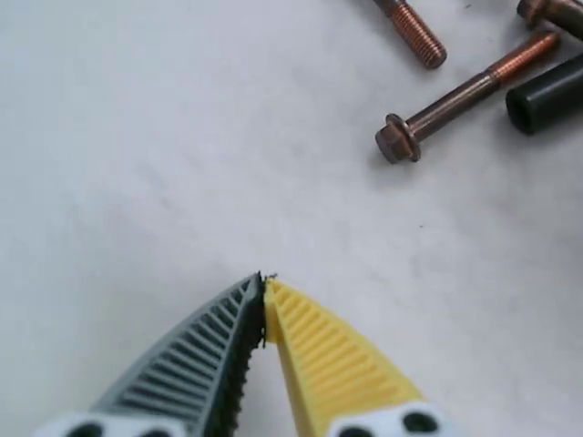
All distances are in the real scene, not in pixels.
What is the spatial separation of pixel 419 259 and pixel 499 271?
27 mm

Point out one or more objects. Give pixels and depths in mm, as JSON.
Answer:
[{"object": "bolt", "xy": [465, 101], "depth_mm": 150}]

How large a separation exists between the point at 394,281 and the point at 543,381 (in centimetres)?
5.6

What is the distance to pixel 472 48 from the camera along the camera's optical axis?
16.2cm

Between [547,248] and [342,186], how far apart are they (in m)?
0.07

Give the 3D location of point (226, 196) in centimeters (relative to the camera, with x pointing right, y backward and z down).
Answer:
(-3.0, -18.5, -1.1)

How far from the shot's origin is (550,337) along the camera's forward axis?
0.14 meters

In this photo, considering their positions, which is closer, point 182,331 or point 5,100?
point 182,331

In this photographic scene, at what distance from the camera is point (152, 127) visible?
8.13 inches

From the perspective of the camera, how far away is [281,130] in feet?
0.60

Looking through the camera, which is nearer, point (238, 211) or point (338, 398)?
point (338, 398)

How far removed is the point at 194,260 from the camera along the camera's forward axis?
18.3 centimetres

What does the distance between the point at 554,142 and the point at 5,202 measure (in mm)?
267

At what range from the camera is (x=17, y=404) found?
0.20 metres

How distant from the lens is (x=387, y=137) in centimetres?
15.7

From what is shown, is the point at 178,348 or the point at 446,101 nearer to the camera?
the point at 178,348

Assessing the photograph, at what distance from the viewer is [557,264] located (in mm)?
138

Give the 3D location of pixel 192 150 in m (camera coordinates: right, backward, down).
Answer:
(-0.048, -0.196, -0.034)
